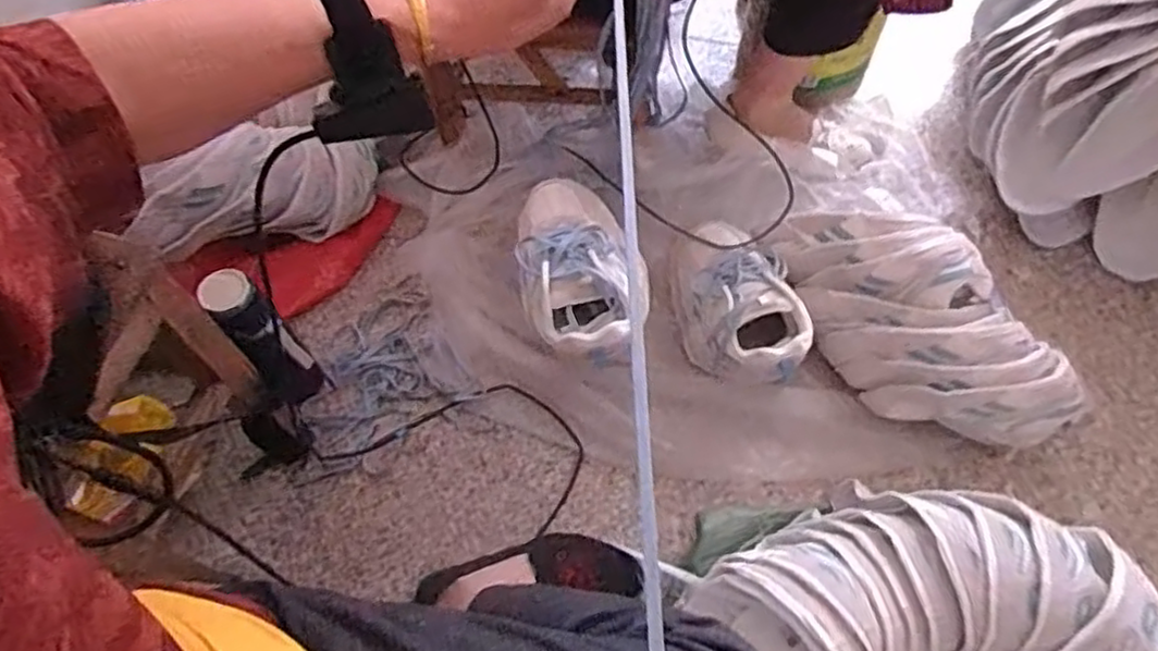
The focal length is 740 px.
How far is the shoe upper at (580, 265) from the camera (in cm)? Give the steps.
Endpoints: (565, 178), (577, 353)
Actual size ~ 20.6 cm
Size in pixels = sqrt((577 - 565)**2 + (353 - 178)**2) = 175 px
Distance from the camera = focal length * actual size / size in pixels = 740 * 20.6 / 175 = 87.1 cm
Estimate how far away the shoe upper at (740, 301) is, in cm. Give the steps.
Endpoints: (730, 225), (730, 381)
Actual size ~ 20.4 cm
Size in pixels = 381 - 225 = 156 px
Distance from the camera = focal length * actual size / size in pixels = 740 * 20.4 / 156 = 96.8 cm
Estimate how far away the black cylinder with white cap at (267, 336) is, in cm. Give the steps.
Endpoints: (211, 272), (309, 398)
Actual size ~ 18.5 cm
Size in pixels = sqrt((309 - 211)**2 + (398 - 272)**2) = 160 px
Distance from the camera = focal length * actual size / size in pixels = 740 * 18.5 / 160 = 85.6 cm
